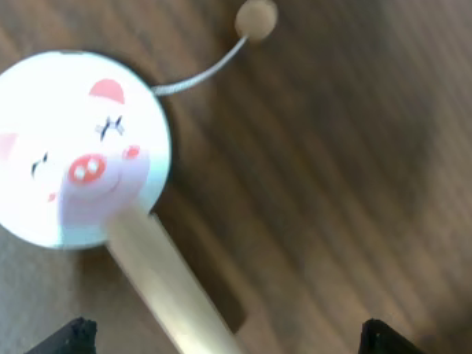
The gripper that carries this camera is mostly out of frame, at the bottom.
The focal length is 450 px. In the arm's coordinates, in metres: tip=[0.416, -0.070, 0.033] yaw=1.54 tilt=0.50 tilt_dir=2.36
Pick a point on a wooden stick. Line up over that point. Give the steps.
Wooden stick: at (142, 247)
Spot straight below the gripper: (177, 297)
Error right in the picture ≈ -0.008 m
Error up in the picture ≈ 0.015 m
Picture right, in the arm's axes = (cos(yaw), sin(yaw)) = (cos(1.54), sin(1.54)) = (0.031, 1.000)
Picture up, in the arm's axes = (-sin(yaw), cos(yaw)) = (-1.000, 0.031)
Move = error right × picture right + error up × picture up = -0.008 × (0.031, 1.000) + 0.015 × (-1.000, 0.031) = (-0.015, -0.008) m
Goal = tip + move = (0.416, -0.070) + (-0.015, -0.008) = (0.401, -0.078) m
Length of the move = √((-0.015)² + (-0.008)²) = 0.017 m
Lined up before moving (within 0.02 m)? 0.017 < 0.02, so yes
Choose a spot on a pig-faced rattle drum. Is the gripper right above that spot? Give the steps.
Pig-faced rattle drum: at (69, 137)
Spot straight below the gripper: (177, 297)
Error right in the picture ≈ -0.027 m
Error up in the picture ≈ 0.044 m
Picture right, in the arm's axes = (cos(yaw), sin(yaw)) = (cos(1.54), sin(1.54)) = (0.031, 1.000)
Picture up, in the arm's axes = (-sin(yaw), cos(yaw)) = (-1.000, 0.031)
Move = error right × picture right + error up × picture up = -0.027 × (0.031, 1.000) + 0.044 × (-1.000, 0.031) = (-0.045, -0.026) m
Goal = tip + move = (0.416, -0.070) + (-0.045, -0.026) = (0.371, -0.096) m
Length of the move = √((-0.045)² + (-0.026)²) = 0.052 m
Lined up (within 0.02 m)? 0.052 ≥ 0.02, so no
